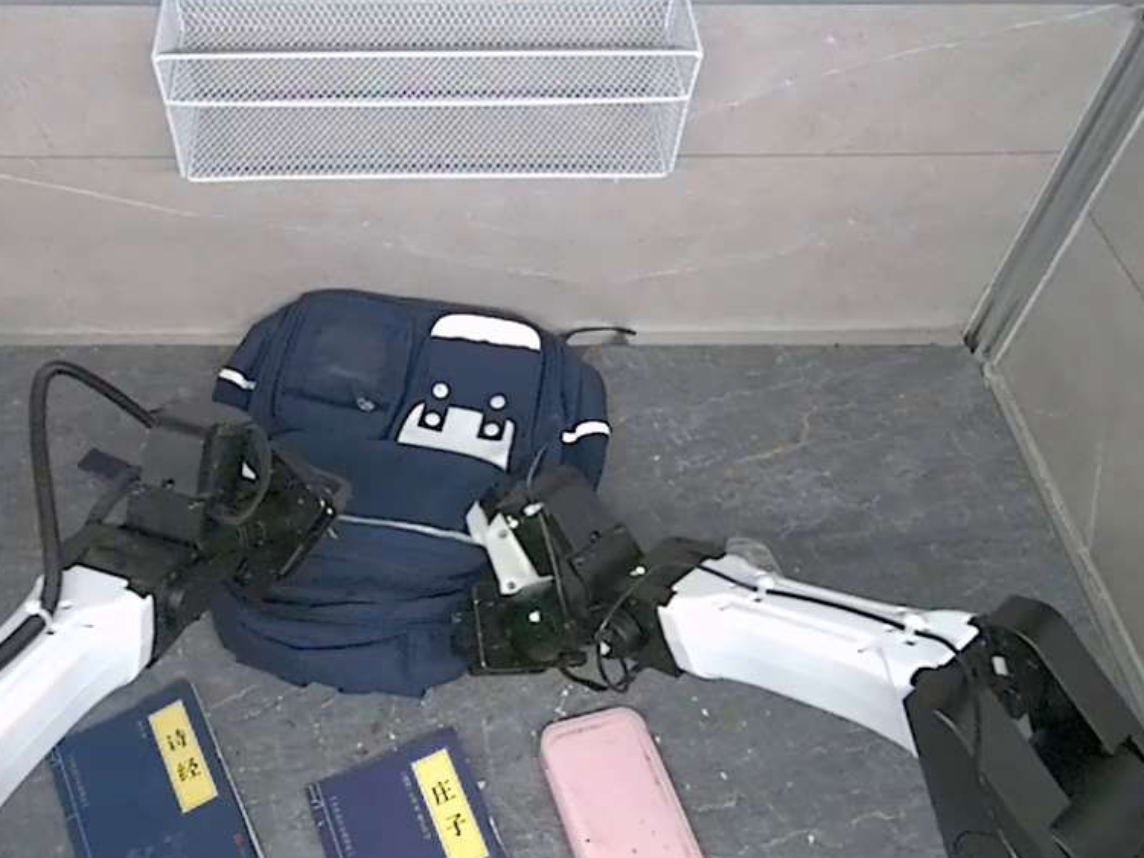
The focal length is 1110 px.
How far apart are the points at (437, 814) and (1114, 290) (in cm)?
81.3
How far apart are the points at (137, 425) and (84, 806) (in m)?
0.411
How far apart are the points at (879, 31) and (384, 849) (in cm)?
82.3
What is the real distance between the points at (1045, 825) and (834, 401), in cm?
75.2
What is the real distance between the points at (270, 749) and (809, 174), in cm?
75.8
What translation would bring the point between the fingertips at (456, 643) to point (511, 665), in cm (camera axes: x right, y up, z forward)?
3.7, 0.2, -9.9
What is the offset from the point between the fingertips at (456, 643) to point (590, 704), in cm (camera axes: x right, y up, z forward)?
11.6, -5.8, 2.9
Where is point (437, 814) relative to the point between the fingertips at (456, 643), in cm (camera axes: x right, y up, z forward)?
-1.7, -12.5, -5.1
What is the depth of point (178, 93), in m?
0.902
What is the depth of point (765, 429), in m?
1.162
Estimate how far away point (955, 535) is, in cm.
108.0
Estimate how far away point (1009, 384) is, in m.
1.261
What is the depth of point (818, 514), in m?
1.087
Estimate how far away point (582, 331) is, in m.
1.227
